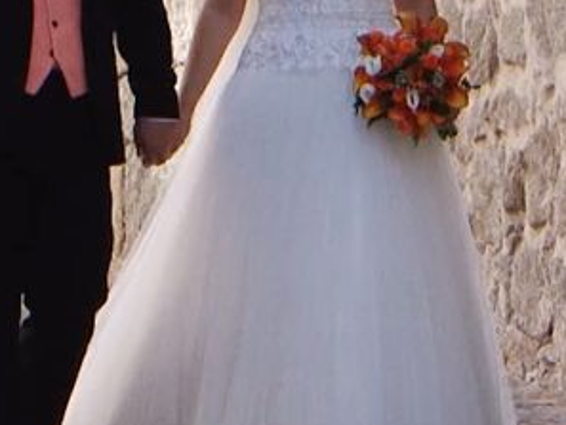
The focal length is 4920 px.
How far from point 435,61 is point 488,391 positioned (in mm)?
774

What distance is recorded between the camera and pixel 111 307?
1125cm

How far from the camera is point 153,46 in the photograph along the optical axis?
10.8 meters

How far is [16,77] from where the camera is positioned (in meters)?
10.3

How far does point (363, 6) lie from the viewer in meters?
11.3

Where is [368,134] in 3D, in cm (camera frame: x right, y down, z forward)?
(19, -17, 1101)

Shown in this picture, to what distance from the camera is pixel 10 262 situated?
10318 millimetres

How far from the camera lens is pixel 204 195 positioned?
1105cm

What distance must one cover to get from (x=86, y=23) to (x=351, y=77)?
84cm

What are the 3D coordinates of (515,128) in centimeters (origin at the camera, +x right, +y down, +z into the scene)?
(71, -25, 1493)

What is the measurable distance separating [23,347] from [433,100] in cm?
114

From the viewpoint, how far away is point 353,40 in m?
11.2

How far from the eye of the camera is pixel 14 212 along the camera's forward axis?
1032cm

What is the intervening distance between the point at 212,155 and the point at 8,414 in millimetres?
1130

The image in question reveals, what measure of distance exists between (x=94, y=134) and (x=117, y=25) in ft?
1.39

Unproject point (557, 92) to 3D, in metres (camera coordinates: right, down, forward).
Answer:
(0.80, -0.35, 14.43)

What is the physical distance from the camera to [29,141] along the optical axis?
10.3m
